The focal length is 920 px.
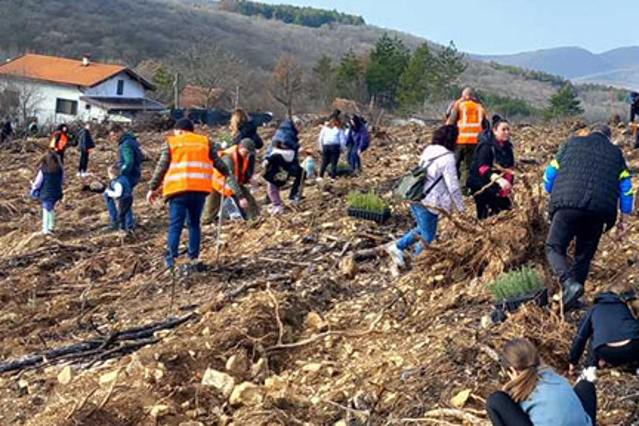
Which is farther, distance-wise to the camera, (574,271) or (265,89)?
(265,89)

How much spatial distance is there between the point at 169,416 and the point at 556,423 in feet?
9.66

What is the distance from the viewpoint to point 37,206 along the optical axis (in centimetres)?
1632

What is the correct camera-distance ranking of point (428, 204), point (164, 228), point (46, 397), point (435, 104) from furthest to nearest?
1. point (435, 104)
2. point (164, 228)
3. point (428, 204)
4. point (46, 397)

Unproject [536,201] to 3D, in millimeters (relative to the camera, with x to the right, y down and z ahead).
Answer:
(1793, -92, 7504)

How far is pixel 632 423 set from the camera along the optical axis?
483 cm

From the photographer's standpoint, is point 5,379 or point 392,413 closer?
point 392,413

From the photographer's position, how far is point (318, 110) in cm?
4839

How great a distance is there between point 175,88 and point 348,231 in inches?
1602

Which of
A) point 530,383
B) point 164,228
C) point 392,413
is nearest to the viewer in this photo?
point 530,383

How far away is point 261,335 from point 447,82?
42.5 metres

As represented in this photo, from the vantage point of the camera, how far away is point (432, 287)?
7.76m

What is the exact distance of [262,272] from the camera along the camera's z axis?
919cm

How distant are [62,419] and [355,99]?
141 ft

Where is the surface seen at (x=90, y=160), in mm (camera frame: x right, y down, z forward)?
(-5226, -1216, 22116)

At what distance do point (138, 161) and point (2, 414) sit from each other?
19.4 ft

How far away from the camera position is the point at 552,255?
250 inches

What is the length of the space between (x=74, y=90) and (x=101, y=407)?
50.5 metres

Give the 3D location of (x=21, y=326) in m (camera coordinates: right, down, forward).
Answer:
(-2.68, 1.03, 8.76)

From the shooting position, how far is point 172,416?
6.31 meters

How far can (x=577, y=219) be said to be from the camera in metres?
6.16

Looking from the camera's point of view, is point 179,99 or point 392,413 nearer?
point 392,413

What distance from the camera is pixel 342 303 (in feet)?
26.7
